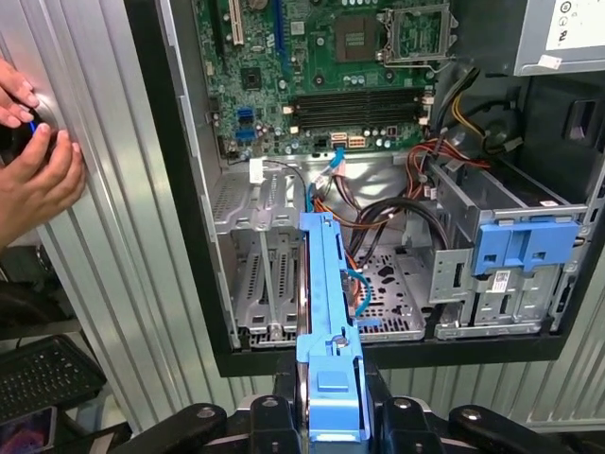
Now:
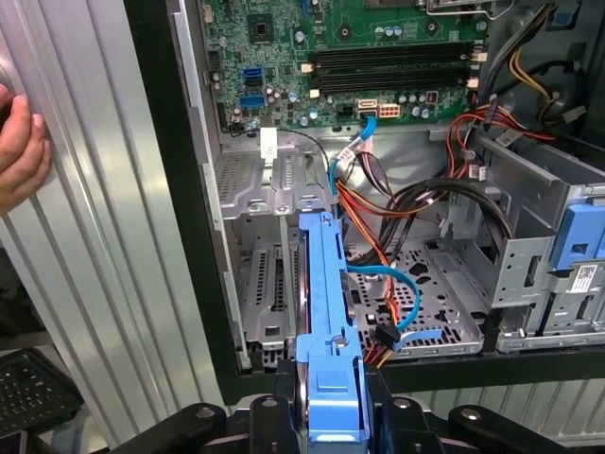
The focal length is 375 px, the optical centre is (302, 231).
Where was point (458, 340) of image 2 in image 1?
[406, 329]
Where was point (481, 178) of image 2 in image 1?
[432, 197]
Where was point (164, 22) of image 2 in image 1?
[173, 102]
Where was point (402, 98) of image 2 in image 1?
[366, 132]
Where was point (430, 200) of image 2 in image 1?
[391, 215]
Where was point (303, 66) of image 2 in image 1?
[285, 109]
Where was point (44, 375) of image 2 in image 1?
[72, 357]
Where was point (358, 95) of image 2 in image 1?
[331, 129]
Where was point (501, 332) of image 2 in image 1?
[440, 323]
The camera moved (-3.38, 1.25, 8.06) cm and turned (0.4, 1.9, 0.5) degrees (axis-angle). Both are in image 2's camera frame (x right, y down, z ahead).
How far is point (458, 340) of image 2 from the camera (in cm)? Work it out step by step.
Same point in image 1: (406, 329)
Lens distortion: small
Without the rotation = (406, 329) rotated by (-0.4, -1.9, -0.5) degrees = (394, 330)
Disparity in x = 394 − 458 = -64 px
Pixels from centre = 394 − 302 = 92 px
Depth = (focal length × move right − pixels from centre × move ahead) / disparity = (375 × (-3.38) − 92 × 8.06) / (-64) = (-1267.5 − 741.52) / (-64) = -2009.02 / (-64) = 31.4 cm
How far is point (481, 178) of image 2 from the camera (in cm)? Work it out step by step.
Same point in image 1: (432, 197)
Lens distortion: small
Without the rotation = (432, 197) rotated by (-0.4, -1.9, -0.5) degrees = (418, 199)
Disparity in x = 418 − 481 = -63 px
Pixels from centre = 418 − 302 = 116 px
Depth = (focal length × move right − pixels from centre × move ahead) / disparity = (375 × (-3.38) − 116 × 8.06) / (-63) = (-1267.5 − 934.96) / (-63) = -2202.46 / (-63) = 35.0 cm
